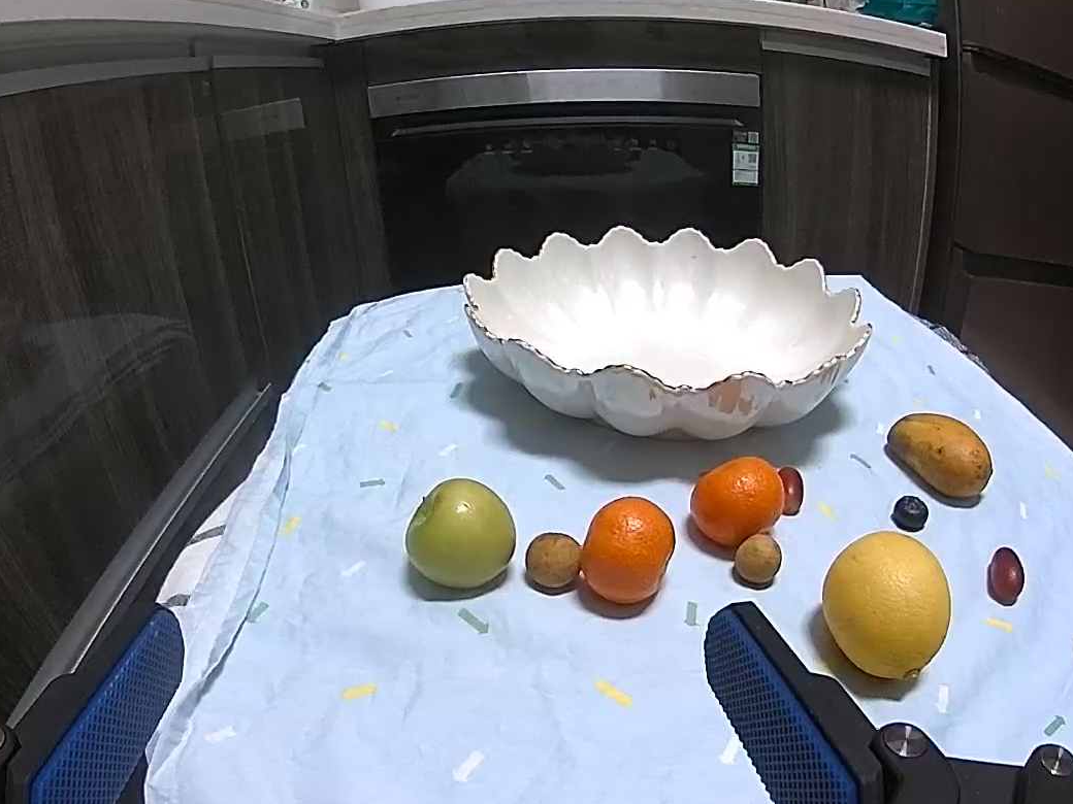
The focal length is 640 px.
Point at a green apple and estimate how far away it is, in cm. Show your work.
Location: (459, 537)
Edges: (432, 580), (492, 490)
Apparent span = √((492 - 432)² + (580 - 490)²) = 108 px
Actual span ≈ 4.7 cm
Depth = focal length × actual span / apparent span = 640 × 4.7 / 108 = 27.9 cm
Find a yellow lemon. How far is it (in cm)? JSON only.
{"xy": [883, 583], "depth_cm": 19.0}
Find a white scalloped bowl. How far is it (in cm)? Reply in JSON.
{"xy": [683, 337], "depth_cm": 48.5}
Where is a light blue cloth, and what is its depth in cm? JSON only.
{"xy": [499, 802], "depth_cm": 18.7}
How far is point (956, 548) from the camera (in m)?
0.25
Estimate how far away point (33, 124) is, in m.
0.29
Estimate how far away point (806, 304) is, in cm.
42.6
